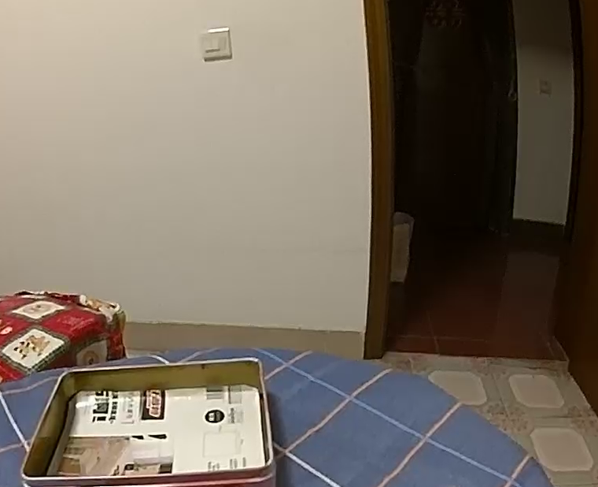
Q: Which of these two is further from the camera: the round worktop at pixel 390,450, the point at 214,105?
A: The point at 214,105 is the more distant one.
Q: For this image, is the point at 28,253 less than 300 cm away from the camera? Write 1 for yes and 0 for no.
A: 1
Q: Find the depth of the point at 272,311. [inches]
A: About 63.5 in from the camera.
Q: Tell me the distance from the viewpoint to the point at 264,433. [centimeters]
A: 37.0 cm, roughly.
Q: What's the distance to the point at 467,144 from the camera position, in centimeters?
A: It's 286.5 cm away.
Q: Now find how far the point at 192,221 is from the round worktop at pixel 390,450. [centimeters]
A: Just about 124.8 cm.
